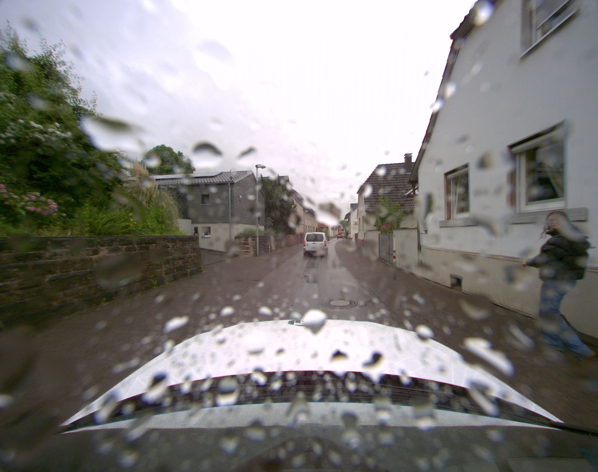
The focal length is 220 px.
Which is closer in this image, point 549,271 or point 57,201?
point 549,271

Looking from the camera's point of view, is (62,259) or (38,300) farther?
(62,259)

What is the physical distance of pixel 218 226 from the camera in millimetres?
16069

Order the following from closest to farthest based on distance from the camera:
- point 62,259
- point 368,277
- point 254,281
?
1. point 62,259
2. point 254,281
3. point 368,277

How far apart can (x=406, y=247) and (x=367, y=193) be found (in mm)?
12404

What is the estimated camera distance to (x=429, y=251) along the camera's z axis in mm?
6827

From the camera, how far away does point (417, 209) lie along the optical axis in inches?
291

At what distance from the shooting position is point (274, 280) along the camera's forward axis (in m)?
7.69

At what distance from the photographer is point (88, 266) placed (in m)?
4.55

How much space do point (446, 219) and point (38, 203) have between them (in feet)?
30.3

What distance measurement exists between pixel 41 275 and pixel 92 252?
95cm

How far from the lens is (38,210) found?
423cm

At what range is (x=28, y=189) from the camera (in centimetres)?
455

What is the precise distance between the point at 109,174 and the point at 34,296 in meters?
3.76

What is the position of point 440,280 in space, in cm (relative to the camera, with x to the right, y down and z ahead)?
(386, 127, 630)

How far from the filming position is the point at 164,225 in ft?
26.6

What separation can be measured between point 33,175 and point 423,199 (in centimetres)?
1044

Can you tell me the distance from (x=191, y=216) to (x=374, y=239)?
13308mm

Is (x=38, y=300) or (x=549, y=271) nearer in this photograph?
(x=549, y=271)

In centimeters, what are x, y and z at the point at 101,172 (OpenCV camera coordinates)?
(-523, -158, 580)

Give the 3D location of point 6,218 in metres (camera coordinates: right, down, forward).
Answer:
(-5.41, -0.29, 4.08)

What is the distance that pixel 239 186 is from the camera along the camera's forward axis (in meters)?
16.7

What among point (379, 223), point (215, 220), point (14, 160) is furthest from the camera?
point (379, 223)
